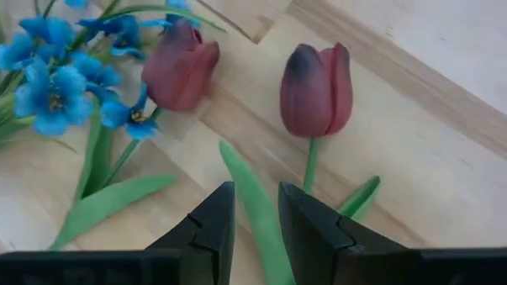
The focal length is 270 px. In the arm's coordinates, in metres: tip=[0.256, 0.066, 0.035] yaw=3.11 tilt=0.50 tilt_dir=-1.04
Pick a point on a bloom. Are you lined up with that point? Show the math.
Bloom: at (50, 97)
Where the gripper would land: (279, 187)
Error right in the picture ≈ -0.100 m
Error up in the picture ≈ 0.044 m
Picture right, in the arm's axes = (cos(yaw), sin(yaw)) = (cos(3.11), sin(3.11)) = (-1.000, 0.032)
Picture up, in the arm's axes = (-sin(yaw), cos(yaw)) = (-0.032, -1.000)
Move = error right · picture right + error up · picture up = -0.100 · (-1.000, 0.032) + 0.044 · (-0.032, -1.000) = (0.099, -0.047) m
Goal = tip + move = (0.256, 0.066) + (0.099, -0.047) = (0.355, 0.019) m
Distance to move = √(0.099² + (-0.047)²) = 0.110 m
Lined up (within 0.02 m)? 0.110 ≥ 0.02, so no
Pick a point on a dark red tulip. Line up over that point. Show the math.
Dark red tulip: at (317, 82)
Where the gripper would land: (279, 187)
Error right in the picture ≈ 0.021 m
Error up in the picture ≈ 0.051 m
Picture right, in the arm's axes = (cos(yaw), sin(yaw)) = (cos(3.11), sin(3.11)) = (-1.000, 0.032)
Picture up, in the arm's axes = (-sin(yaw), cos(yaw)) = (-0.032, -1.000)
Move = error right · picture right + error up · picture up = 0.021 · (-1.000, 0.032) + 0.051 · (-0.032, -1.000) = (-0.023, -0.050) m
Goal = tip + move = (0.256, 0.066) + (-0.023, -0.050) = (0.233, 0.016) m
Distance to move = √((-0.023)² + (-0.050)²) = 0.055 m
Already lined up (within 0.02 m)? 0.055 ≥ 0.02, so no
